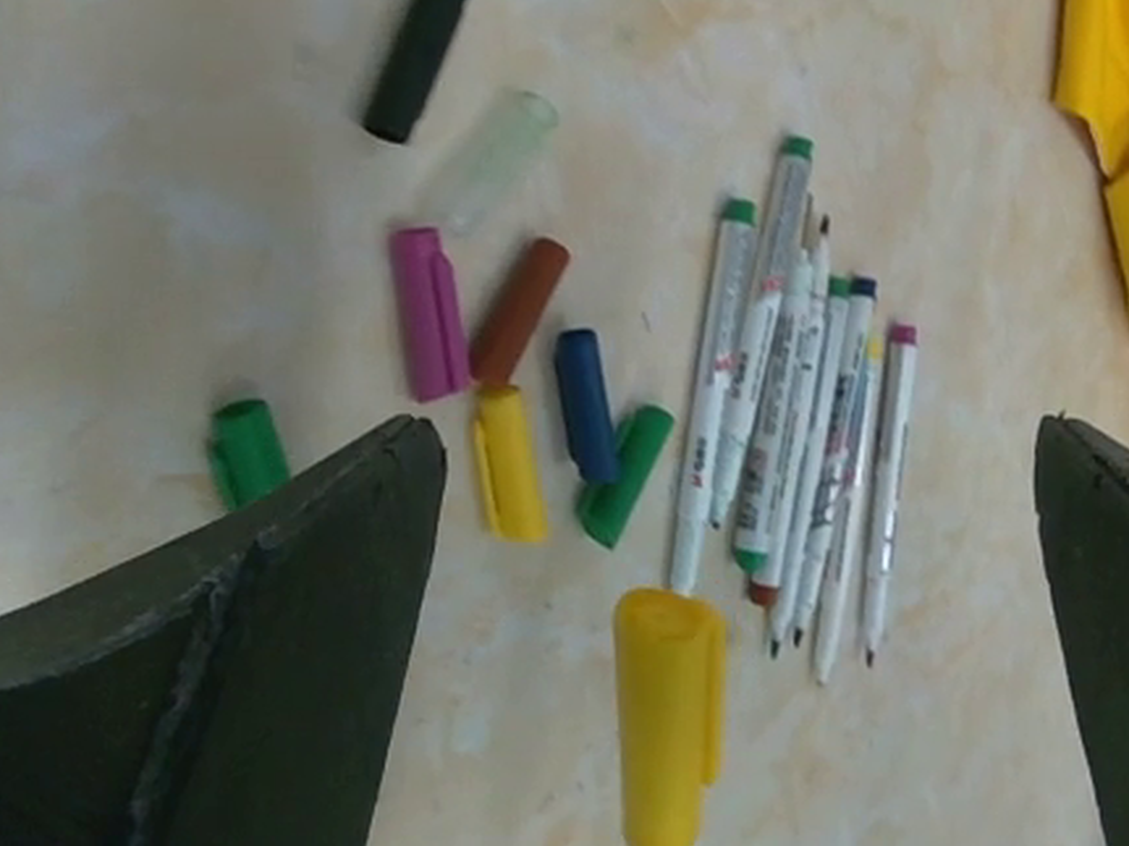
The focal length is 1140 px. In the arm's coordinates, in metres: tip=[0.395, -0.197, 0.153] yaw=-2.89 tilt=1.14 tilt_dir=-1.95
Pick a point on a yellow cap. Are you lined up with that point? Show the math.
Yellow cap: at (504, 420)
Going straight down, the gripper lands at: (218, 364)
Gap right in the picture ≈ 0.069 m
Gap up in the picture ≈ -0.020 m
Picture right, in the arm's axes = (cos(yaw), sin(yaw)) = (cos(-2.89), sin(-2.89)) = (-0.969, -0.249)
Picture up, in the arm's axes = (-sin(yaw), cos(yaw)) = (0.249, -0.969)
Move = gap right × picture right + gap up × picture up = 0.069 × (-0.969, -0.249) + (-0.020) × (0.249, -0.969) = (-0.072, 0.002) m
New position = tip + move = (0.395, -0.197) + (-0.072, 0.002) = (0.323, -0.195) m
Length of the move = √((-0.072)² + 0.002²) = 0.072 m
Lined up (within 0.02 m)? 0.072 ≥ 0.02, so no
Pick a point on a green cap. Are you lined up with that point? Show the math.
Green cap: at (611, 498)
Going straight down, the gripper lands at: (218, 364)
Gap right in the picture ≈ 0.109 m
Gap up in the picture ≈ -0.048 m
Picture right, in the arm's axes = (cos(yaw), sin(yaw)) = (cos(-2.89), sin(-2.89)) = (-0.969, -0.249)
Picture up, in the arm's axes = (-sin(yaw), cos(yaw)) = (0.249, -0.969)
Move = gap right × picture right + gap up × picture up = 0.109 × (-0.969, -0.249) + (-0.048) × (0.249, -0.969) = (-0.118, 0.019) m
New position = tip + move = (0.395, -0.197) + (-0.118, 0.019) = (0.277, -0.178) m
Length of the move = √((-0.118)² + 0.019²) = 0.120 m
Lined up (within 0.02 m)? 0.120 ≥ 0.02, so no
